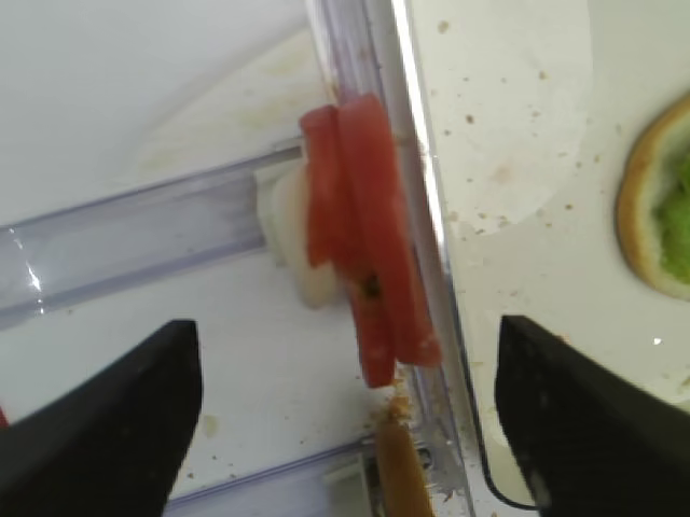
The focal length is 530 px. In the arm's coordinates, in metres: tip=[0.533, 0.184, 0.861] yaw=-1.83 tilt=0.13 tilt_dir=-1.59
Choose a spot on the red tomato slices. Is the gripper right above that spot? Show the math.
Red tomato slices: at (367, 280)
Going straight down, the gripper lands at: (335, 296)
Offset right in the image ~ 0.009 m
Offset up in the image ~ 0.004 m
Image right, in the arm's axes = (cos(yaw), sin(yaw)) = (cos(-1.83), sin(-1.83)) = (-0.256, -0.967)
Image up, in the arm's axes = (-sin(yaw), cos(yaw)) = (0.967, -0.256)
Move = offset right * image right + offset up * image up = 0.009 * (-0.256, -0.967) + 0.004 * (0.967, -0.256) = (0.002, -0.010) m
Target = tip + move = (0.533, 0.184) + (0.002, -0.010) = (0.535, 0.174) m
Distance to move = sqrt(0.002**2 + (-0.010)**2) = 0.010 m
Lined up (within 0.02 m)? 0.010 < 0.02, so yes
